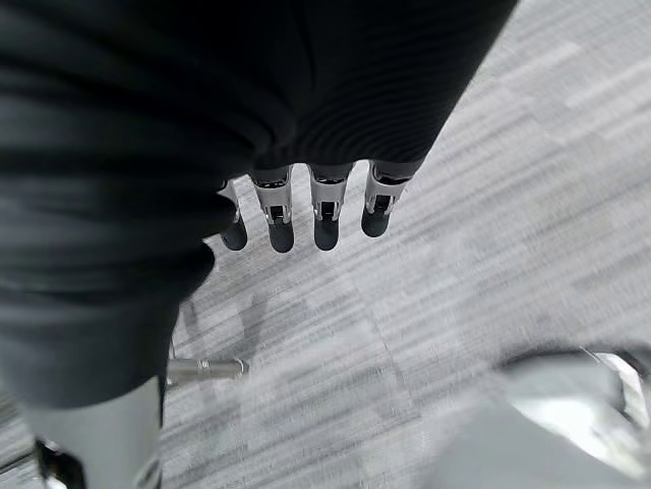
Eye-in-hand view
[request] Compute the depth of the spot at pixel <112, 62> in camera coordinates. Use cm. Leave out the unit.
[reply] 4.1
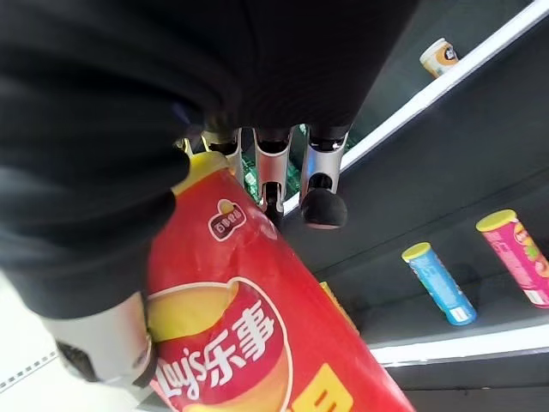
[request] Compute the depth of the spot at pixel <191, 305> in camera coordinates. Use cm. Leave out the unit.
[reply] 8.3
